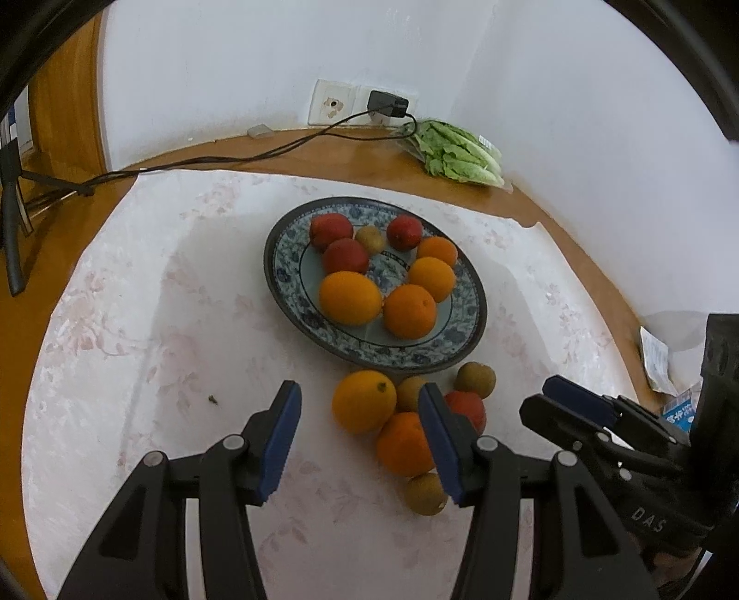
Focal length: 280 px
### Which of these is longer in real life, the orange at pixel <409, 313> or the bagged lettuce at pixel <450, 151>?
the bagged lettuce

### What is the depth of the orange at pixel <409, 313> relative to the bagged lettuce at pixel <450, 151>, as seen from the camera: closer or farther?
closer

### If someone slid the bagged lettuce at pixel <450, 151> over to the patterned plate at pixel <293, 269>, would it travel up or down in the frame?
down

### Can you tell me if the patterned plate at pixel <293, 269> is right or left of the bagged lettuce at pixel <450, 151> in this shot?
left

### To get to the patterned plate at pixel <293, 269> in this view, which way must the orange at pixel <409, 313> slide, left or right?
left

### To reach the patterned plate at pixel <293, 269>, does the dark red fruit at pixel <404, 232> need to go left or right, judging by the image?
left

### In comparison to the dark red fruit at pixel <404, 232>, how is the bagged lettuce at pixel <450, 151> placed relative to the camera: farther or closer?
farther

### To land on the orange at pixel <409, 313>, should the bagged lettuce at pixel <450, 151> move up or down on screen?
down

